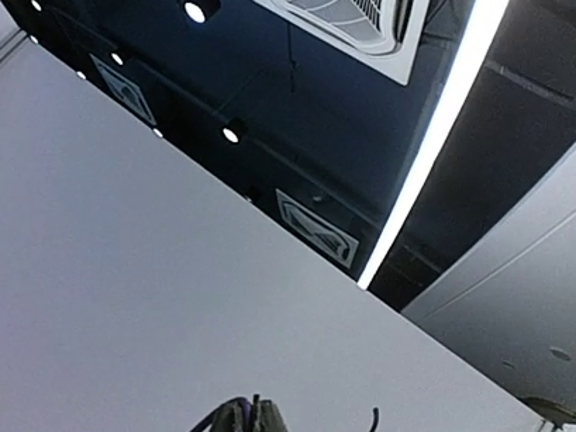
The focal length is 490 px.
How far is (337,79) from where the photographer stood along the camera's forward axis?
147.64 inches

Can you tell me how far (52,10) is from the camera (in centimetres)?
493.1

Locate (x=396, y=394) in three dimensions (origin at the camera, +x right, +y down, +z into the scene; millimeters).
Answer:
(154, 250, 640)

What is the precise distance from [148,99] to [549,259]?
4.46m

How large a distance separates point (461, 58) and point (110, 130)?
4.351ft

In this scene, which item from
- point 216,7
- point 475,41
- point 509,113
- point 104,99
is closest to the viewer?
point 104,99

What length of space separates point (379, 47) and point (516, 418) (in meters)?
1.70

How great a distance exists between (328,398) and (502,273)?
2.43 metres

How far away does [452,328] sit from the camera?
4.00m

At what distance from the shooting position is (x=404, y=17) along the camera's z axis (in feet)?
5.75

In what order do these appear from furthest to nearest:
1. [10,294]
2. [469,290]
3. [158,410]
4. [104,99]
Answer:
1. [469,290]
2. [104,99]
3. [10,294]
4. [158,410]

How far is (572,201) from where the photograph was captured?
6.005ft

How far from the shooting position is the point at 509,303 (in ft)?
9.65

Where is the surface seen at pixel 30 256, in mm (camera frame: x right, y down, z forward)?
(-421, 74, 720)

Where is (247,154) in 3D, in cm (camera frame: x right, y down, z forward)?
(-41.2, -62.6, 487.6)

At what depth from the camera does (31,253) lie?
2.365 ft

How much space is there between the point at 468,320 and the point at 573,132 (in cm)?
201.7

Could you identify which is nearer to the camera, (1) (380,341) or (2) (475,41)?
(1) (380,341)

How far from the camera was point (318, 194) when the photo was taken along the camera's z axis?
462.2 cm

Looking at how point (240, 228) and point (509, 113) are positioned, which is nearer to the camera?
point (240, 228)

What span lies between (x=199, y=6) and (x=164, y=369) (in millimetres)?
2476

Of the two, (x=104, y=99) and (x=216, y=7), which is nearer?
(x=104, y=99)

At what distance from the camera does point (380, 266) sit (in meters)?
4.70
